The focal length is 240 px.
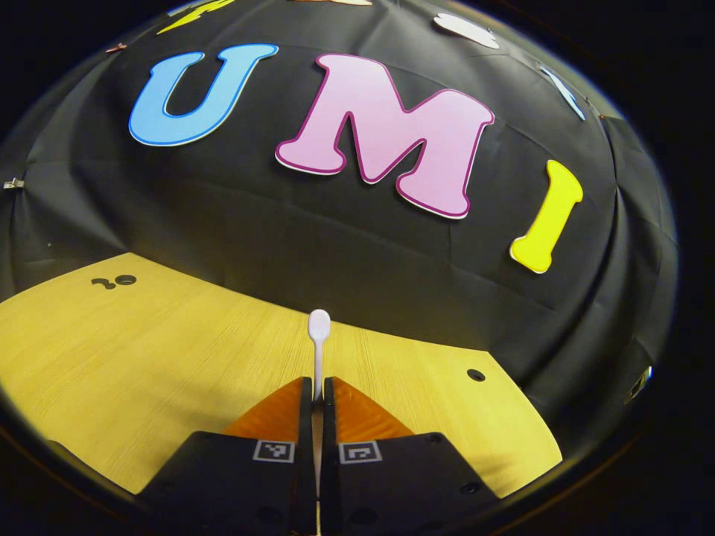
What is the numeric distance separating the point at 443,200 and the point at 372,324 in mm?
324

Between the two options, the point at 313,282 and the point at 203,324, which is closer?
the point at 203,324

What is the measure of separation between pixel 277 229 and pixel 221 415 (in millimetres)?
346

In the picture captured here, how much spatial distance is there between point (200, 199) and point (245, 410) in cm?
41.5

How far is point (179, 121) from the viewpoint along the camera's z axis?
0.273 meters

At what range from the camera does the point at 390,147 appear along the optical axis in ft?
1.144

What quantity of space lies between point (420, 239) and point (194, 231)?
443mm

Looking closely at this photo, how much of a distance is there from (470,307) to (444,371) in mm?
164

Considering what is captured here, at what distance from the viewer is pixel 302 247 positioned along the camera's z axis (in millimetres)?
420

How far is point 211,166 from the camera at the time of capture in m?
0.340

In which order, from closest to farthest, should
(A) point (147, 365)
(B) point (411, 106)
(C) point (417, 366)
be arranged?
(A) point (147, 365) < (B) point (411, 106) < (C) point (417, 366)

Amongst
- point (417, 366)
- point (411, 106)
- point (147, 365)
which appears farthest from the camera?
point (417, 366)

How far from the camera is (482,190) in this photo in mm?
383

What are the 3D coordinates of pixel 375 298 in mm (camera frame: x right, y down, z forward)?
(38, 70, 478)

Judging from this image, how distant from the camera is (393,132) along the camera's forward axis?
33.7cm

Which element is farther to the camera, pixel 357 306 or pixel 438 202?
pixel 357 306

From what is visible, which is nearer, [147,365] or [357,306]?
[147,365]

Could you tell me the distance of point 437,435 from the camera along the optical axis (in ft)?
0.225

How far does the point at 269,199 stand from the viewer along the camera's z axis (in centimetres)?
37.8

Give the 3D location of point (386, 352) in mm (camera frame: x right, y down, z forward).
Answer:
(63, 190, 448)

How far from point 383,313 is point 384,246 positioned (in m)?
0.167

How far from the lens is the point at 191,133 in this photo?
29.6cm

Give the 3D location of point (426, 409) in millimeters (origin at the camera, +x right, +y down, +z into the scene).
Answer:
(121, 252, 307)
